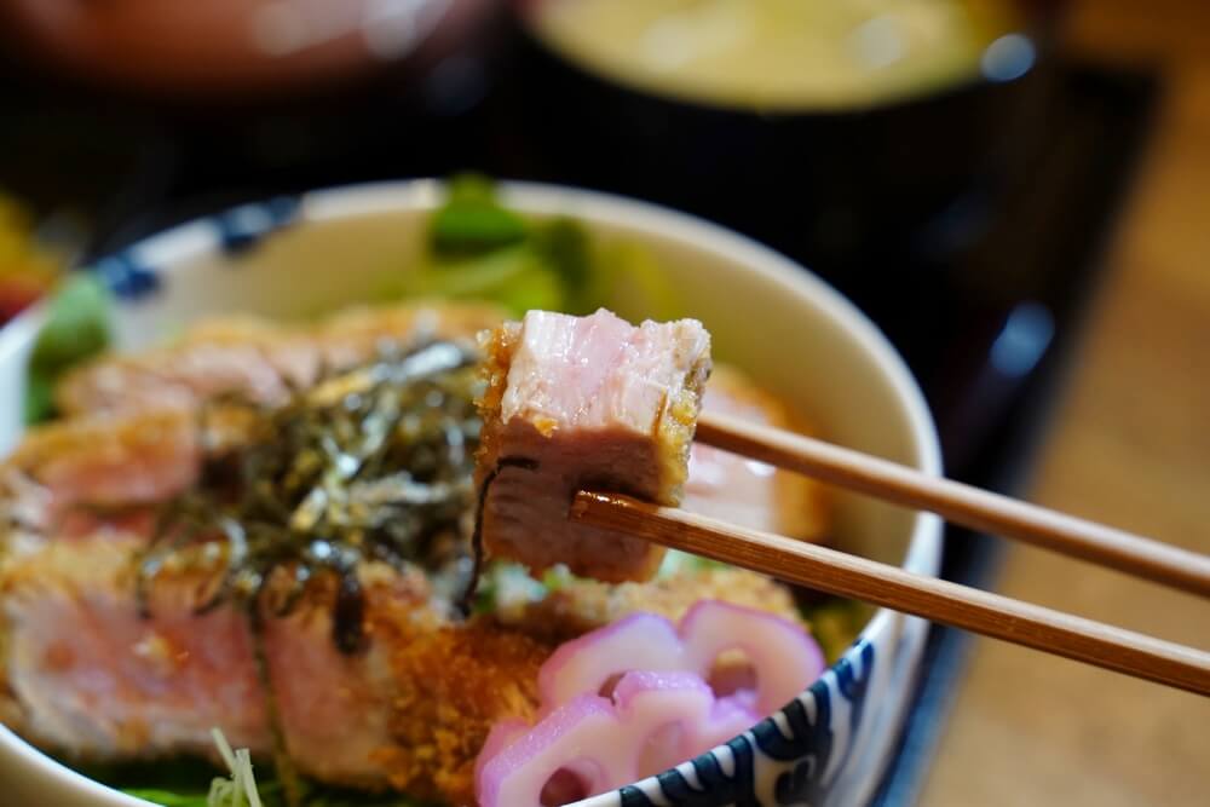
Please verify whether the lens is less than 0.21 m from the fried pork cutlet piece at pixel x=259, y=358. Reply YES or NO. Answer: NO
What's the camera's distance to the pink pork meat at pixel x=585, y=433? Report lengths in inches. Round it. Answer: about 9 in
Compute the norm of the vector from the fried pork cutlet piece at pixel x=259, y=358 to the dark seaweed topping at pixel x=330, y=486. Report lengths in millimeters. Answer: about 43 mm
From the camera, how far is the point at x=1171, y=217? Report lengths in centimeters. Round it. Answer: about 40 cm
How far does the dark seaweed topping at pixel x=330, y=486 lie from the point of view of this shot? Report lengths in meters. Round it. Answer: about 0.26 m
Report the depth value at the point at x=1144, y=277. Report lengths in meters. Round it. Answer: about 0.38 m
